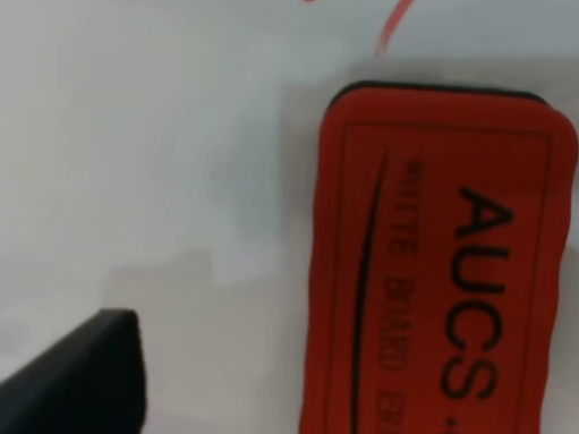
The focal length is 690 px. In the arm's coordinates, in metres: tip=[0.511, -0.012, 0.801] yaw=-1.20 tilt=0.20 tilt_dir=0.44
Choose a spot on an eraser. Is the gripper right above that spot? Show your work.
Eraser: pixel (448, 277)
Where the gripper would land: (372, 256)
Gap right in the image ≈ 0.018 m
Gap up in the image ≈ -0.005 m
Image right, in the arm's axes = (cos(yaw), sin(yaw)) = (cos(-1.20), sin(-1.20)) = (0.362, -0.932)
Image up, in the arm's axes = (-sin(yaw), cos(yaw)) = (0.932, 0.362)
Move = gap right × image right + gap up × image up = 0.018 × (0.362, -0.932) + (-0.005) × (0.932, 0.362) = (0.002, -0.019) m
New position = tip + move = (0.511, -0.012) + (0.002, -0.019) = (0.513, -0.031) m
Distance to move = √(0.002² + (-0.019)²) = 0.019 m
Lined up (within 0.02 m)? 0.019 < 0.02, so yes
